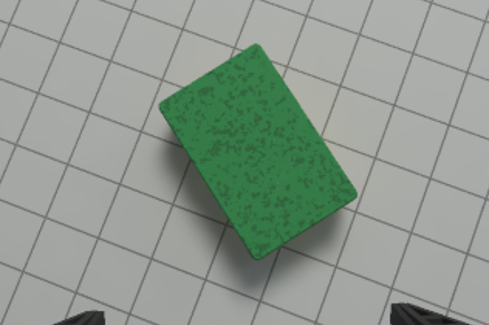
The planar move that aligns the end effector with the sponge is one centimetre to the right and five centimetres up.
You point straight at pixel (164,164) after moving five centimetres to the left and four centimetres up.
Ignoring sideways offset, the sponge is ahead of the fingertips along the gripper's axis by eleven centimetres.
